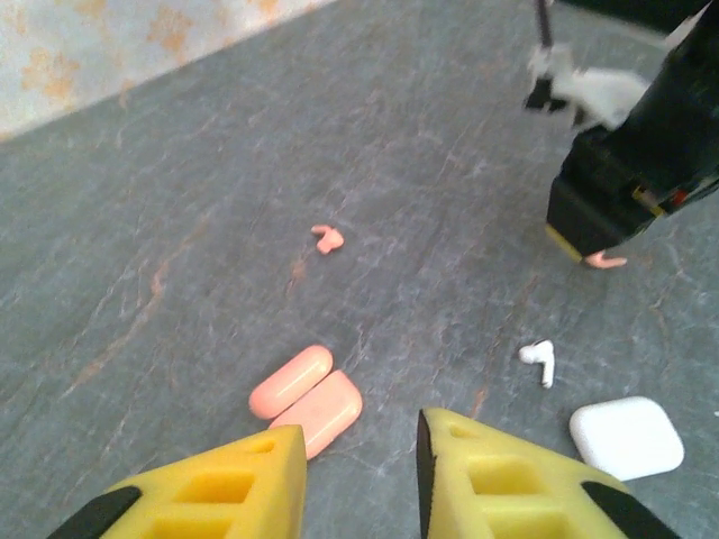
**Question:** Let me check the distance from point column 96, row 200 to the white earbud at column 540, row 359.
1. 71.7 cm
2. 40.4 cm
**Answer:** 2. 40.4 cm

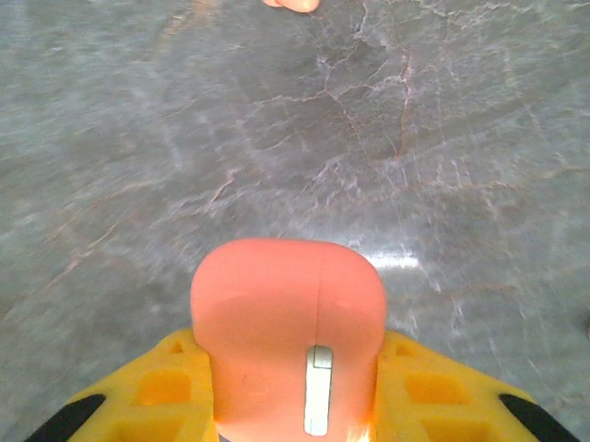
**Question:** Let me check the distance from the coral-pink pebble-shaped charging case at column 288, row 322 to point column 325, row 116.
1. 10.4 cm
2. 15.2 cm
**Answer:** 1. 10.4 cm

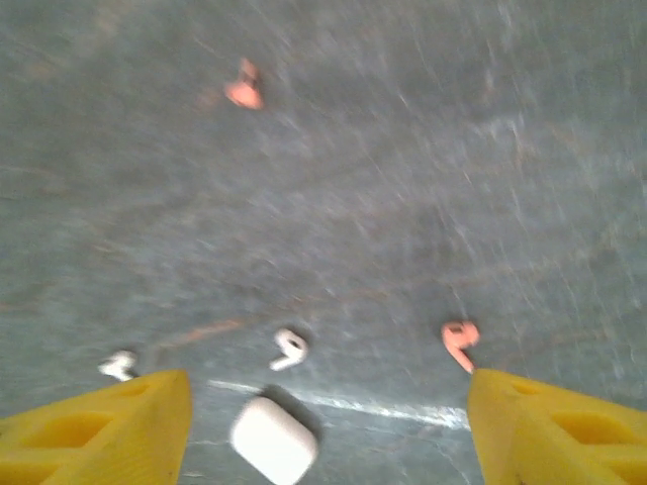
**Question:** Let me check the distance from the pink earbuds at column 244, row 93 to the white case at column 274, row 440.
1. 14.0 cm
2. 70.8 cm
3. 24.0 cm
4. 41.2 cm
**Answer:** 3. 24.0 cm

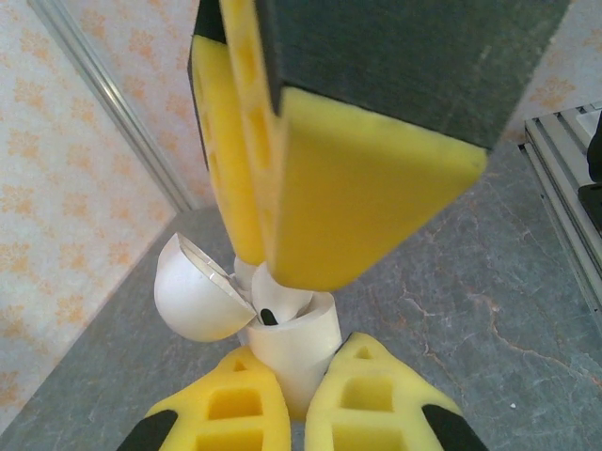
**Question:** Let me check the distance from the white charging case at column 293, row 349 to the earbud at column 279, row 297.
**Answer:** 1.2 cm

